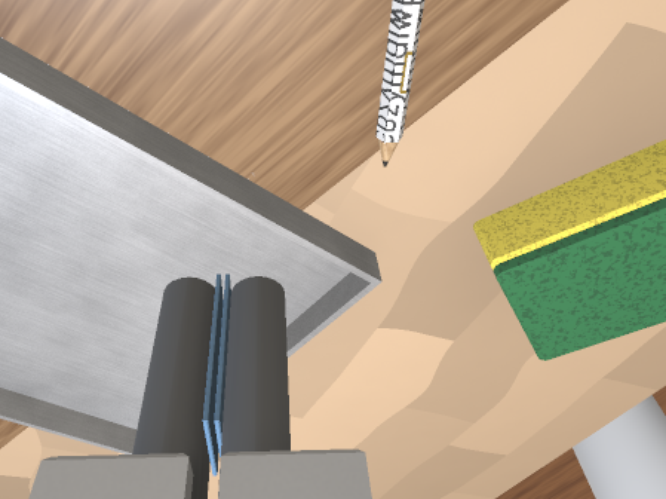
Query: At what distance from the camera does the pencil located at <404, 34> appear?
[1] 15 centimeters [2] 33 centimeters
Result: [1] 15 centimeters
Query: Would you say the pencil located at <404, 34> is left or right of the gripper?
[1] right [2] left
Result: [1] right
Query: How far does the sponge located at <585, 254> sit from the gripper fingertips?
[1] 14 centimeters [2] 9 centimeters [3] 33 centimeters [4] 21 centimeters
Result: [1] 14 centimeters
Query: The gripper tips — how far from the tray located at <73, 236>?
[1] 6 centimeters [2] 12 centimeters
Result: [2] 12 centimeters
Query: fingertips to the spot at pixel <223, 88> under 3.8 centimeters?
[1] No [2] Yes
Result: [1] No
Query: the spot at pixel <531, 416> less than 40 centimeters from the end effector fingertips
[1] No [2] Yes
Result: [2] Yes
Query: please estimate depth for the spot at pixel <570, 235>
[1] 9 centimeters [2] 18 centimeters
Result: [2] 18 centimeters
